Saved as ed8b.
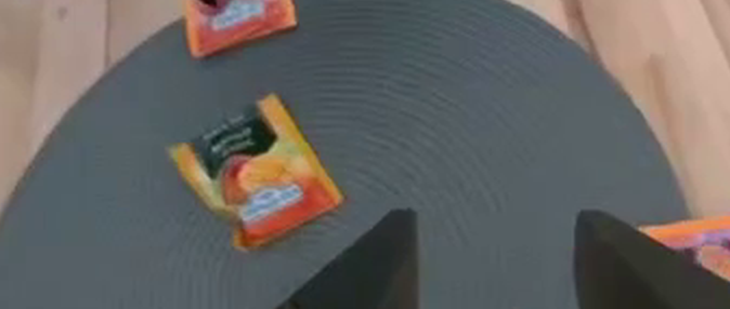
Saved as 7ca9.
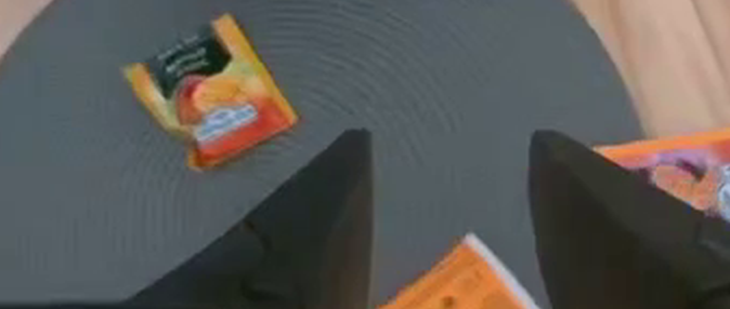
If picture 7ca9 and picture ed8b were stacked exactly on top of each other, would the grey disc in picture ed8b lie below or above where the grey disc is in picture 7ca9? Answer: below
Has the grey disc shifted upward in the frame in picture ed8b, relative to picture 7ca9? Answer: no
